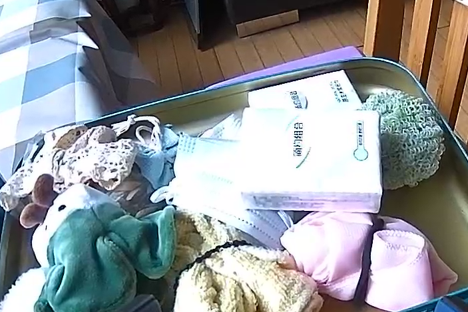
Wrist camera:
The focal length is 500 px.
Where would you grab the white tissue pack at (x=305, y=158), its right or left side, to pull it in toward the middle of the image?
[A] left
[B] right
A
With x increasing rightward, is the step dx from the white tissue pack to the image centre positive?
[A] yes
[B] no
B
If you stood beside the camera facing the same way as the lens, which side is the small white box at (x=330, y=89) on, right or left?
[A] right
[B] left
A
